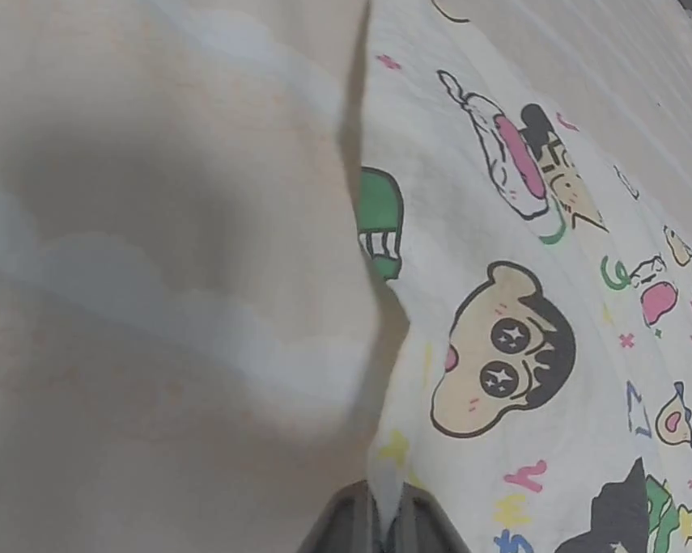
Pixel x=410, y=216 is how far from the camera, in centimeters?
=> Roughly 10.4 cm.
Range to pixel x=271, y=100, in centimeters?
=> Roughly 10.8 cm.
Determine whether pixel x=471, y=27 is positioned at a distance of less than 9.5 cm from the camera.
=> No.
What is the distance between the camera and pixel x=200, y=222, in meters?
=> Roughly 0.092 m.
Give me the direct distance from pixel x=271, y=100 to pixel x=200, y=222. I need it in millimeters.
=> Roughly 41 mm.
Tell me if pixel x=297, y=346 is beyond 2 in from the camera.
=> Yes.
